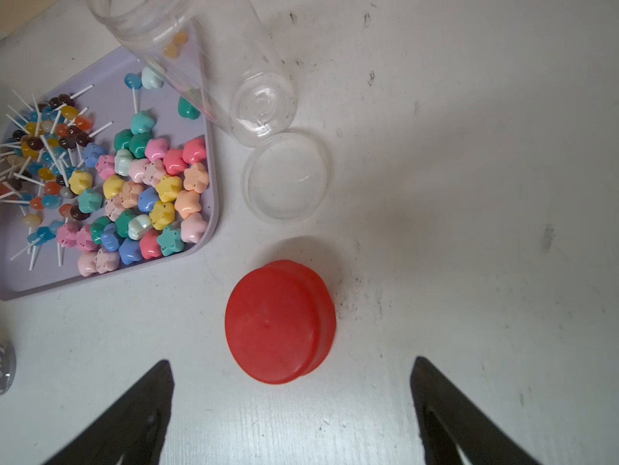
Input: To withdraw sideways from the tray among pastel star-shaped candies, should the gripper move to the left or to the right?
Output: Right.
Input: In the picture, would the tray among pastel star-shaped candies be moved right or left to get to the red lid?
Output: Right.
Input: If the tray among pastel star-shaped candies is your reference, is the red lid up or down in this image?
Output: Down.
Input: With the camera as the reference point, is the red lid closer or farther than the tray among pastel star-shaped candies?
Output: Closer.
